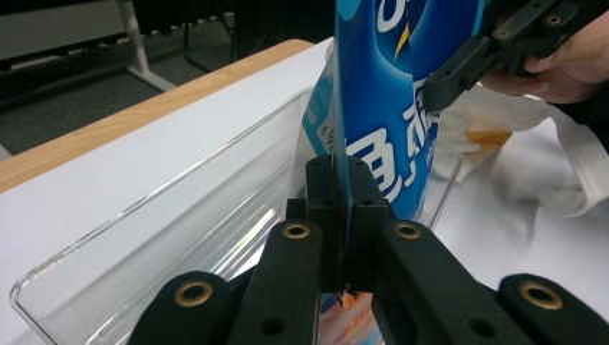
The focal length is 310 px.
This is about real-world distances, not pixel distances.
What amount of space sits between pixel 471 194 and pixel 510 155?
0.112m

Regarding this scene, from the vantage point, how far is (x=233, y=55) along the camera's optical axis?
1.601 metres

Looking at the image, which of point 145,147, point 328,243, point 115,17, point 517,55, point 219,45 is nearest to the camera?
point 328,243

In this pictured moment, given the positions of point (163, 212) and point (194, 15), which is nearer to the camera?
point (163, 212)

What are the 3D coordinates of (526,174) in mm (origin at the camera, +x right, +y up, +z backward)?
(265, -2, -370)

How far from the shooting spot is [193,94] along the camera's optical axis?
47.2 centimetres

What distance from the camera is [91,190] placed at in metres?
0.288

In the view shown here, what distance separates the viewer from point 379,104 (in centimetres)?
10.5

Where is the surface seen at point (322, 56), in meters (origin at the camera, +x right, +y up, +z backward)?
(0.033, 0.216, -0.578)

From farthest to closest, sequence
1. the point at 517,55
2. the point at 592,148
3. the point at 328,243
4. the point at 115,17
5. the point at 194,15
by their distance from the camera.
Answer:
the point at 194,15 > the point at 115,17 > the point at 592,148 > the point at 517,55 > the point at 328,243

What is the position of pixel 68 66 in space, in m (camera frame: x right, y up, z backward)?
(-1.279, 0.573, -1.671)

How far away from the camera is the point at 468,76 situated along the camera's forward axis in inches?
6.25

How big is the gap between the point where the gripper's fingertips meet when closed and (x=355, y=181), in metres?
0.026

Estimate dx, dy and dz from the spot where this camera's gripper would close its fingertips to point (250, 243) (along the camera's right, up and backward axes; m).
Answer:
(-0.055, -0.052, -0.150)

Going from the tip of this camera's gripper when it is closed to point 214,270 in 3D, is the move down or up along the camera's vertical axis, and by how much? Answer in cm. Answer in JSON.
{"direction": "down", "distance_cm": 6.9}

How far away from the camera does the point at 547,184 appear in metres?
0.360

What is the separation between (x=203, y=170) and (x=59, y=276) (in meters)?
0.146

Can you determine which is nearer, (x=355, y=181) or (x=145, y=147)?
(x=355, y=181)

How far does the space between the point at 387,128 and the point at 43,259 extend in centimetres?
27.0

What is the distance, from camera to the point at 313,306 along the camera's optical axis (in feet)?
0.176

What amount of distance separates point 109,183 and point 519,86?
0.358 meters

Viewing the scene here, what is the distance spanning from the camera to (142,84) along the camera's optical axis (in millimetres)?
1651

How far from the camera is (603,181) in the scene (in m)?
0.253

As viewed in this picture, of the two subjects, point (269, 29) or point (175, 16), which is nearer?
point (269, 29)

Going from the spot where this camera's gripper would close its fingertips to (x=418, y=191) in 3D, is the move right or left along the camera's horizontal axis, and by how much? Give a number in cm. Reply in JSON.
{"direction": "right", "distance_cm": 5.0}

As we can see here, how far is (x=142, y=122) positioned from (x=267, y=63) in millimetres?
259

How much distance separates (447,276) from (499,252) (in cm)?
27.2
